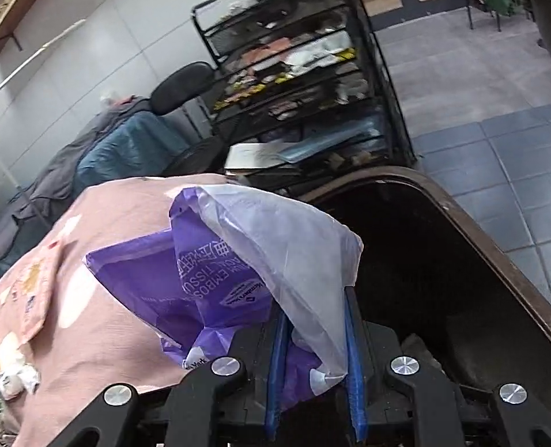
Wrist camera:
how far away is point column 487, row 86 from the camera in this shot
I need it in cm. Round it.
169 centimeters.
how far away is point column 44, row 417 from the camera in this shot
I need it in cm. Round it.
18 centimeters.
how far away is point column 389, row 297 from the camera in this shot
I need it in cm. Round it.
41 centimeters.
